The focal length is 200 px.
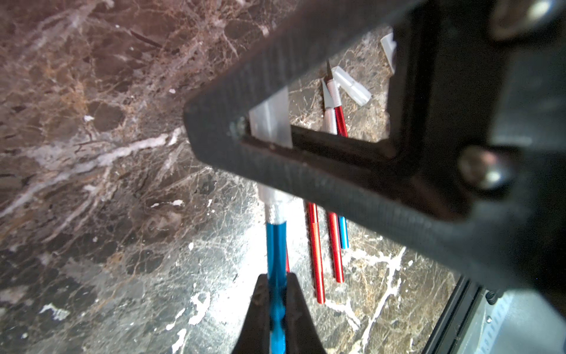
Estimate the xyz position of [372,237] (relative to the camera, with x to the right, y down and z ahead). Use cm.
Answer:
(9.3, 6.1, 19.5)

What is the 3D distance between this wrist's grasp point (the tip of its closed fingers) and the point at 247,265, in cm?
6.0

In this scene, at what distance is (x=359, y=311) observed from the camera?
19.3 centimetres

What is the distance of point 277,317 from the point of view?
3.30 inches

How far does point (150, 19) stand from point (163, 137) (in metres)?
0.067

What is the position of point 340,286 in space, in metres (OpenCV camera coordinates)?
(0.058, 0.099, 0.183)

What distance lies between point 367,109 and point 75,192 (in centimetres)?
22.0

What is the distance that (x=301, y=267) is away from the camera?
16.6 cm

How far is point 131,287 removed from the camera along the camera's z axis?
0.122m

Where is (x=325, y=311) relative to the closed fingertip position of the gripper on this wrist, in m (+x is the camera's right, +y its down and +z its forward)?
(0.043, 0.067, 0.082)

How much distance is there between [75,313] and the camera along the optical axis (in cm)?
11.2

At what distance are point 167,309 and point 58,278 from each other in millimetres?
61

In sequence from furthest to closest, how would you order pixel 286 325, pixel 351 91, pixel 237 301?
pixel 351 91 → pixel 237 301 → pixel 286 325

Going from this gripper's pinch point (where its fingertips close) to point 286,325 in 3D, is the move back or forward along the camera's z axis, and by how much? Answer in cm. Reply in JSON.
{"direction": "back", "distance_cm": 2.7}

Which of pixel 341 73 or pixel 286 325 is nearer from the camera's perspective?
pixel 286 325

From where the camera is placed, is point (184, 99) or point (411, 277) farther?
point (411, 277)

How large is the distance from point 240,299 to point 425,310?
226mm

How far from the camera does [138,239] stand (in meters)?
0.122

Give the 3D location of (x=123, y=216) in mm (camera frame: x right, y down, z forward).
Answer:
(-92, 25, 119)

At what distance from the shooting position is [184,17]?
126 millimetres

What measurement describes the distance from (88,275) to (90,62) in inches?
4.44

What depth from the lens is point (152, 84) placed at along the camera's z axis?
12.1 cm

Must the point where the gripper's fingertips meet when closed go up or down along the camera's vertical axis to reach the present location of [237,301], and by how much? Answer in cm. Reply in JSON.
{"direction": "down", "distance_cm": 4.0}

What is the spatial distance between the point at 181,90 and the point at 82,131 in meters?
0.057

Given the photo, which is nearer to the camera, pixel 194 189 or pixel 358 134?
pixel 194 189

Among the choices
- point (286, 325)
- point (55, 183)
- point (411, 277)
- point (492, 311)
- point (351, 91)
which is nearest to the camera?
point (286, 325)

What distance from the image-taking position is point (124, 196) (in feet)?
0.390
